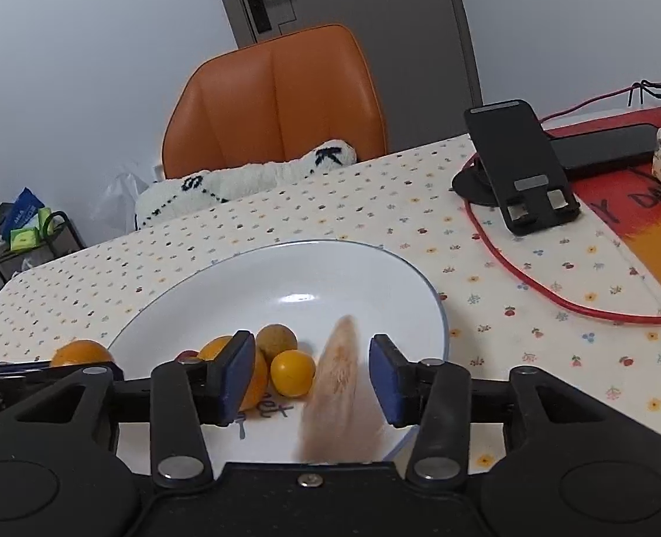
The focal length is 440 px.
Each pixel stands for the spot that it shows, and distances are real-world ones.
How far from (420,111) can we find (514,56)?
520 millimetres

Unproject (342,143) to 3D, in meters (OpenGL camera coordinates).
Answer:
(0.020, 0.200, -0.682)

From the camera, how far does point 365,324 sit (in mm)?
258

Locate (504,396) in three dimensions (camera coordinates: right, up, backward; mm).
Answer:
(39, -29, -91)

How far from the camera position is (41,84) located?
1440 mm

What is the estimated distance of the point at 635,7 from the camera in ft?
1.982

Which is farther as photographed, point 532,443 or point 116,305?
point 116,305

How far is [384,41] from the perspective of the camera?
1.518m

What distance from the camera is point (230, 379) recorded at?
10.5cm

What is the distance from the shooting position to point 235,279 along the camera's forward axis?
306mm

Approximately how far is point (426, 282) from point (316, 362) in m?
0.078

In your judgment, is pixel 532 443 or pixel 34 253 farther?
pixel 34 253

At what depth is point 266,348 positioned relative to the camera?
0.236 meters

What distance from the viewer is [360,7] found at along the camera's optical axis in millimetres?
1441

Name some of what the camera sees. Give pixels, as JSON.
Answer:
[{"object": "blurred peeled pink pomelo wedge", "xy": [339, 396]}]

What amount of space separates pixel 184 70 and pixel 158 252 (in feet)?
4.425

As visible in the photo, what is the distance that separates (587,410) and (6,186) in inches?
89.77

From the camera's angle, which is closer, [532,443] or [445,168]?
[532,443]
